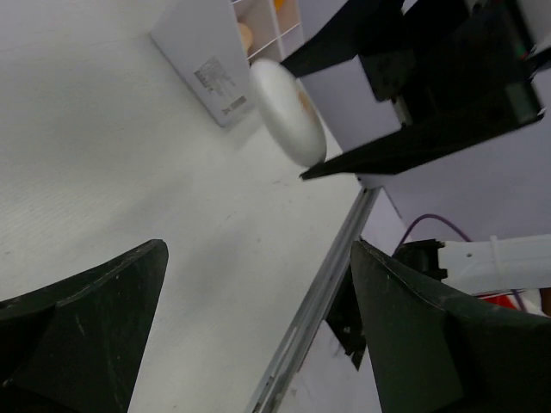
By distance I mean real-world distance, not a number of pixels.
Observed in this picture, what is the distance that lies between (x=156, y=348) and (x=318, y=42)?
0.904 ft

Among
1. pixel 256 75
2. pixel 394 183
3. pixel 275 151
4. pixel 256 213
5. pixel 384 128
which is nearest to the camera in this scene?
pixel 256 75

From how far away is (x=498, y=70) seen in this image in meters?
0.161

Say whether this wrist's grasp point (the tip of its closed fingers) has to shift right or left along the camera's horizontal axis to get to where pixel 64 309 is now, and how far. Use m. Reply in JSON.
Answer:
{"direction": "left", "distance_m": 0.042}

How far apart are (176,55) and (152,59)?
0.029 metres

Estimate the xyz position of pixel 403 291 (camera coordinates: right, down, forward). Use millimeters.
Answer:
(36, 22, 90)

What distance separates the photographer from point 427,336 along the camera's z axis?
0.077m

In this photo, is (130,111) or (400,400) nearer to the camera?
(400,400)

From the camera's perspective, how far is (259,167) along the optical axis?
478 mm

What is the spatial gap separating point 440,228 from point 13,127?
770 mm

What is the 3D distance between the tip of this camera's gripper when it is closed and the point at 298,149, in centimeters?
6.9

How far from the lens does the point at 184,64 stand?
0.407m

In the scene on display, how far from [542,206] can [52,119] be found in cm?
79.3

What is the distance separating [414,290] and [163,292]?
273 millimetres

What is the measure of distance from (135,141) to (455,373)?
344mm

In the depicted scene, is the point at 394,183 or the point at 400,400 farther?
the point at 394,183

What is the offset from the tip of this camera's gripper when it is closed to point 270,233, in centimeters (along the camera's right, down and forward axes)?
(0.8, 1.5, 30.4)

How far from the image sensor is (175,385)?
0.979 feet

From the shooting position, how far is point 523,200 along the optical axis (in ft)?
2.125

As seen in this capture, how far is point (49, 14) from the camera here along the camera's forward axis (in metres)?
0.316

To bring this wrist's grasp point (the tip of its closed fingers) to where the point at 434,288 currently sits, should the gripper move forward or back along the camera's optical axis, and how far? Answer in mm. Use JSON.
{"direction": "back", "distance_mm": 61}

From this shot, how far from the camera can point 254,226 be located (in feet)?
1.425

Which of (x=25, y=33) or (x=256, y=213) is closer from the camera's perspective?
(x=25, y=33)

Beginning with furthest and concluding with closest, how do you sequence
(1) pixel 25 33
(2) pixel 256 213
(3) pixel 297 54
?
(2) pixel 256 213 → (1) pixel 25 33 → (3) pixel 297 54

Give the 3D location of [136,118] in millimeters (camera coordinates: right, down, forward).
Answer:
(-139, -96, 353)

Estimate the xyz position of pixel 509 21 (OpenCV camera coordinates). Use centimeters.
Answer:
(10.9, -8.5, 15.2)

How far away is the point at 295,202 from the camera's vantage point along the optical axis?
0.517 metres
